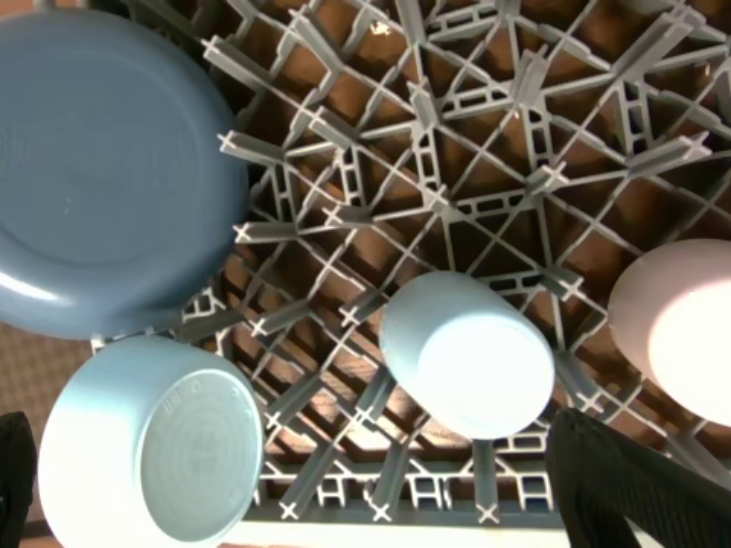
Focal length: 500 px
To line up on the grey lattice dishwasher rack located at 721,134, the camera view shows the gripper should go up.
The side of the gripper that the grey lattice dishwasher rack located at 721,134 is on is the right.
Along the camera's viewing axis, the grey lattice dishwasher rack located at 721,134 is 26 centimeters out.
